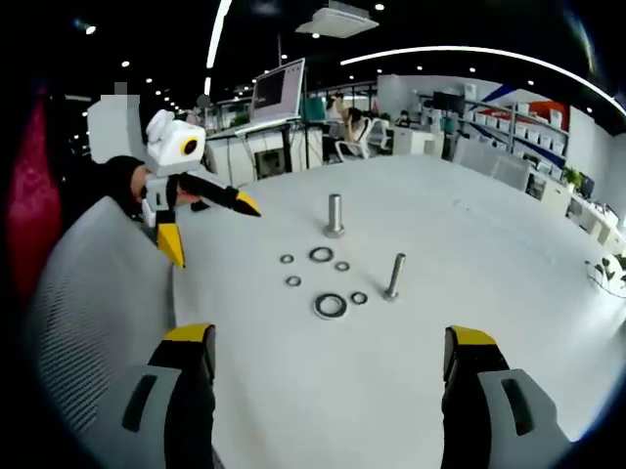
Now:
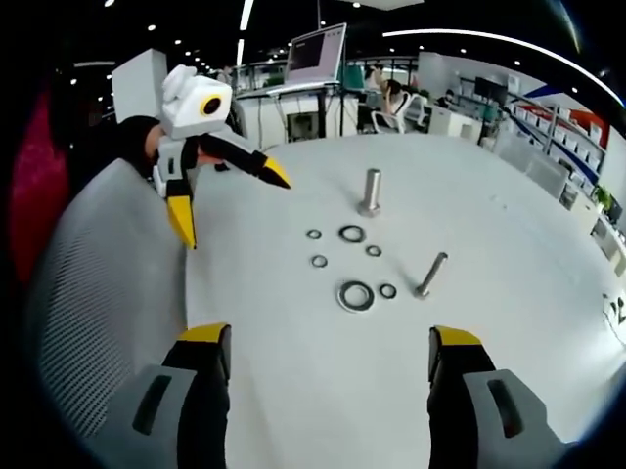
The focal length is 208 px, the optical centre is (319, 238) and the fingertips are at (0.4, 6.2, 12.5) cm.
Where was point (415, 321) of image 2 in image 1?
[387, 321]
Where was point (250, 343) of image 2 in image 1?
[238, 354]
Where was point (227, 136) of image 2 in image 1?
[202, 174]
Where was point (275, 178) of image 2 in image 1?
[247, 208]
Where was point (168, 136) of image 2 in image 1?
[154, 174]
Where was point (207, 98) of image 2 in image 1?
[186, 140]
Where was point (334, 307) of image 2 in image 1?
[310, 317]
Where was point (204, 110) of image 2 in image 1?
[184, 151]
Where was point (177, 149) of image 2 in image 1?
[162, 186]
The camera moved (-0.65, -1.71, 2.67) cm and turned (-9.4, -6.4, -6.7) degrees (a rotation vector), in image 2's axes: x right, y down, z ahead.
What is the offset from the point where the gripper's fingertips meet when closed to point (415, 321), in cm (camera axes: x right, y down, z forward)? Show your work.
Same point in image 1: (387, 321)
Lens distortion: too large to triangulate
Depth by eye ≈ 16.9 cm
Right of the camera ≈ 9.0 cm
Down from the camera ≈ 7.8 cm
Offset = (right, down, depth) - fingertips = (9.0, 7.8, 16.9) - (0.4, 6.2, 12.5) = (8.6, 1.6, 4.4) cm
Between the fingers? no
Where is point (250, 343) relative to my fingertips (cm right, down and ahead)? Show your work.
Same point in image 1: (238, 354)
Lens distortion: too large to triangulate
Depth by eye ≈ 15.8 cm
Right of the camera ≈ -6.0 cm
Down from the camera ≈ 9.1 cm
Offset = (right, down, depth) - fingertips = (-6.0, 9.1, 15.8) - (0.4, 6.2, 12.5) = (-6.4, 2.9, 3.3) cm
Between the fingers? no
